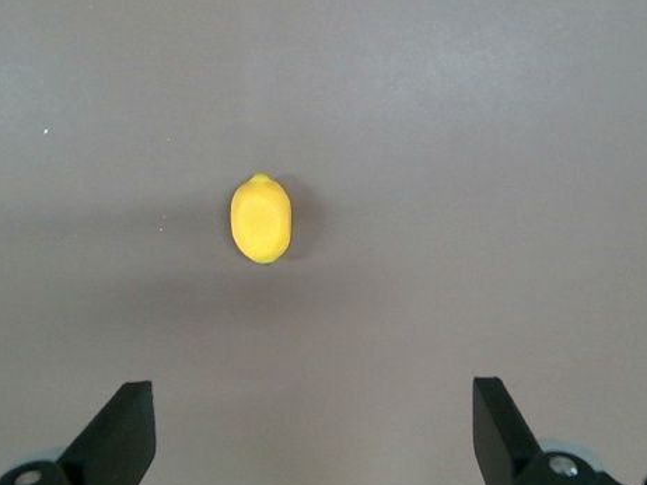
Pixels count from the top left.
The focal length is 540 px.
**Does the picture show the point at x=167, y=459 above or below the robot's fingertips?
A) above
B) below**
B) below

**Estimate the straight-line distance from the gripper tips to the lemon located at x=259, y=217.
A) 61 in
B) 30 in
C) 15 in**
C) 15 in

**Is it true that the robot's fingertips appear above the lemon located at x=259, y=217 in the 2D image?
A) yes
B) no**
B) no

